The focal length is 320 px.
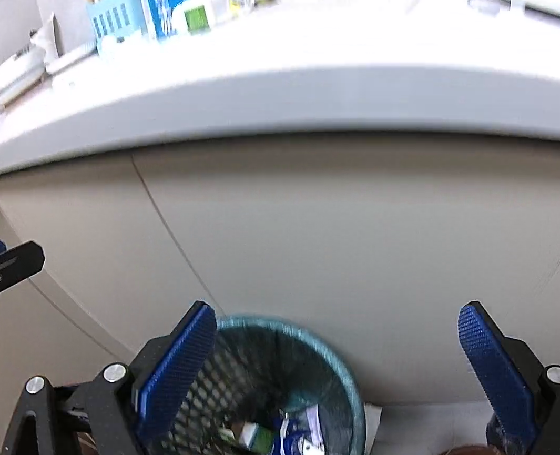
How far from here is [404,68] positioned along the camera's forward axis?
138 millimetres

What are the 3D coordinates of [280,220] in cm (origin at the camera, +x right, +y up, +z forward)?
(0.0, 0.6, 26.5)

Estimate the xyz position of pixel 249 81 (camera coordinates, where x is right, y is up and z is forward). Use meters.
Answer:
(-0.019, 0.079, 0.166)

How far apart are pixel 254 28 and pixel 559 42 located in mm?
273

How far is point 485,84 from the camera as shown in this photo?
0.129 metres

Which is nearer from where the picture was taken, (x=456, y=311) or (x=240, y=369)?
(x=456, y=311)

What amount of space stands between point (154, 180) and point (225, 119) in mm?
115

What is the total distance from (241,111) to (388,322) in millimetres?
284

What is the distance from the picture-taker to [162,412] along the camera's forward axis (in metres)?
0.072

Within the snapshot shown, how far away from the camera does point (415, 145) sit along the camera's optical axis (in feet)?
0.598

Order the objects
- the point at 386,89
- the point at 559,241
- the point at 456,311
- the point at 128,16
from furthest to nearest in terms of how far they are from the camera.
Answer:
the point at 128,16, the point at 456,311, the point at 559,241, the point at 386,89

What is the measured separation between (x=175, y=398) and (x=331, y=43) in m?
0.192

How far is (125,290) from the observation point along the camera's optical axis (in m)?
0.465

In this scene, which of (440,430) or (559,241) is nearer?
(559,241)

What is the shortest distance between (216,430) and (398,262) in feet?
1.303

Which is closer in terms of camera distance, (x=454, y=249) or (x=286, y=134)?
(x=286, y=134)

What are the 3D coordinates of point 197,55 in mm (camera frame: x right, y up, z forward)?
(-68, 128, 216)

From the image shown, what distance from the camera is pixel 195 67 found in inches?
7.40

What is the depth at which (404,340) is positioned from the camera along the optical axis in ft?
1.229

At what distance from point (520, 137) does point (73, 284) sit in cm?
69.2

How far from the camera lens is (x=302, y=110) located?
0.558 ft

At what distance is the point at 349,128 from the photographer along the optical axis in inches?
6.88

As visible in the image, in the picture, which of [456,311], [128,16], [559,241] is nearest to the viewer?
[559,241]
